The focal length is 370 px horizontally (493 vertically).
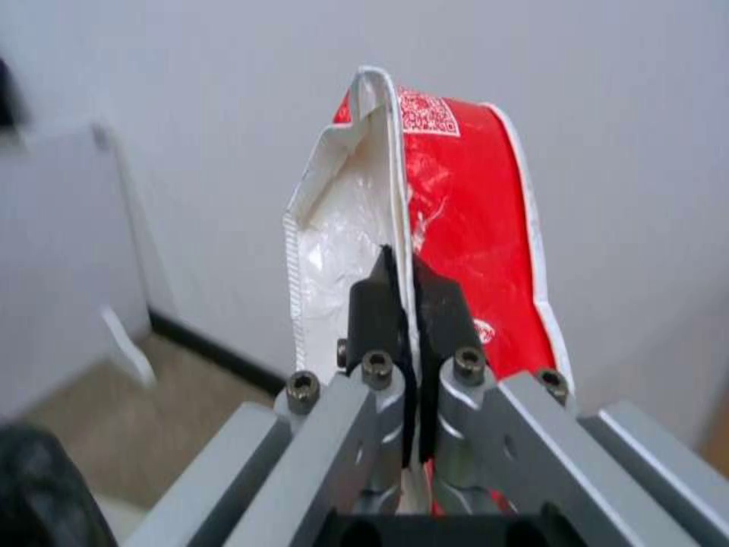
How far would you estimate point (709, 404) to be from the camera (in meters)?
0.45

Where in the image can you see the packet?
(455, 228)

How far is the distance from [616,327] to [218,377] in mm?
798

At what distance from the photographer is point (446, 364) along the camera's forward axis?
0.09 meters

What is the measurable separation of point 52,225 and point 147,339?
0.989ft

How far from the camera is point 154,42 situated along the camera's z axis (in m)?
0.68

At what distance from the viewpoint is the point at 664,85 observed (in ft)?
1.24

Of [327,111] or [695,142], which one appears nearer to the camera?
[695,142]

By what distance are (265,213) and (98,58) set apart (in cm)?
44.4

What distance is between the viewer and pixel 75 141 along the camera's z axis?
0.75 metres

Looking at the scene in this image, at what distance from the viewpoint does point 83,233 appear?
79.4cm

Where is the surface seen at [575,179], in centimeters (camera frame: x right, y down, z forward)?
(25.2, -8.5, 44.2)

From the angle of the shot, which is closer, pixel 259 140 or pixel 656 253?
pixel 656 253

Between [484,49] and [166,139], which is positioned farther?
[166,139]

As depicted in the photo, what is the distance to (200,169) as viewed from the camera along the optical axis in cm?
73.3

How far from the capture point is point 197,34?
62.9cm

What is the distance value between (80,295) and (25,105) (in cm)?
44.9

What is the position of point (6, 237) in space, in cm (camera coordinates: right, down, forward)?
(-66.6, -5.1, 68.1)
